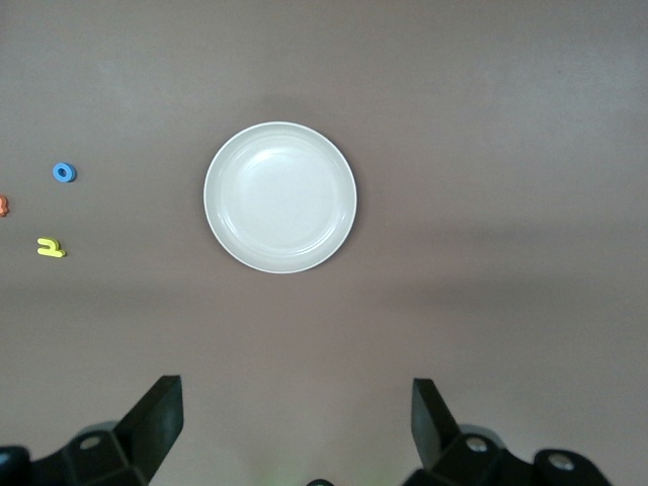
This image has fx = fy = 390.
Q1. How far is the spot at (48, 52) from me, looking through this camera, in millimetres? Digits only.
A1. 490

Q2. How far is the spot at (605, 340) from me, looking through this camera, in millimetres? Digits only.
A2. 586

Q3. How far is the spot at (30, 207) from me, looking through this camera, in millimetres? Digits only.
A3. 537

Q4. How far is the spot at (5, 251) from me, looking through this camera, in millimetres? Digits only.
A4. 553

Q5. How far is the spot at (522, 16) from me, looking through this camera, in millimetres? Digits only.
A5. 481

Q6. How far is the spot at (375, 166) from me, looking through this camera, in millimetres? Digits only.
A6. 525

